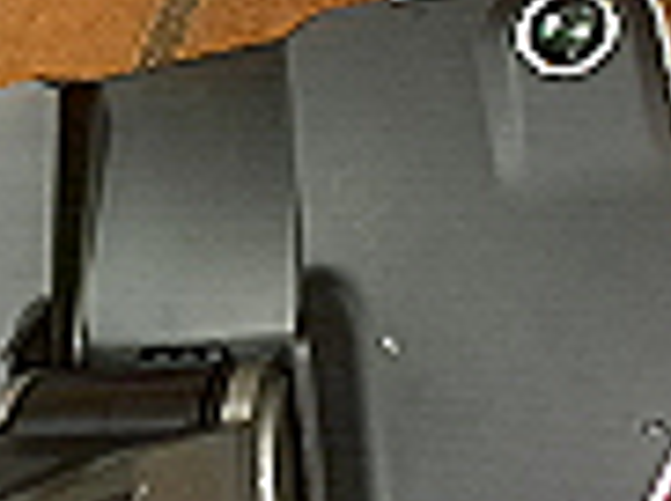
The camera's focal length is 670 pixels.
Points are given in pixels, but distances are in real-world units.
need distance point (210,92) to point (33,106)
0.153 metres
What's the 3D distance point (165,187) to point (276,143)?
0.099 metres
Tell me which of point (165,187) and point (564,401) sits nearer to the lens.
point (564,401)
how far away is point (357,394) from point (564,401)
0.114 metres
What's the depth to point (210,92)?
0.483 metres
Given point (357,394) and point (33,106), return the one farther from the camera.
point (33,106)
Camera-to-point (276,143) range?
0.462 metres
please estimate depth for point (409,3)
0.438 metres
